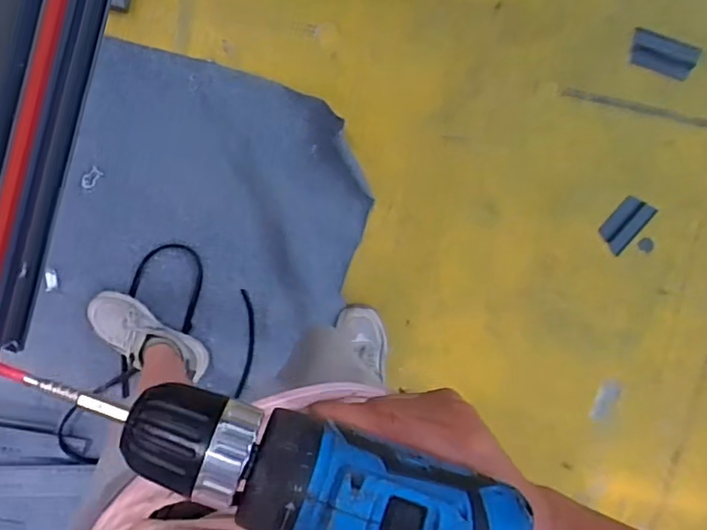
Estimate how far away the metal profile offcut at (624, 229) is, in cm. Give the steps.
Edges: (650, 204), (609, 251)
Actual span ≈ 13.0 cm
Span in pixels = √((650 - 609)² + (251 - 204)²) = 62 px
Focal length ≈ 600 px
Depth = focal length × actual span / span in pixels = 600 × 13.0 / 62 = 125.8 cm
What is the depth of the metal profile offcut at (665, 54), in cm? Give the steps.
Edges: (631, 42), (696, 65)
Actual span ≈ 14.0 cm
Span in pixels = √((696 - 631)² + (65 - 42)²) = 69 px
Depth = focal length × actual span / span in pixels = 600 × 14.0 / 69 = 121.7 cm
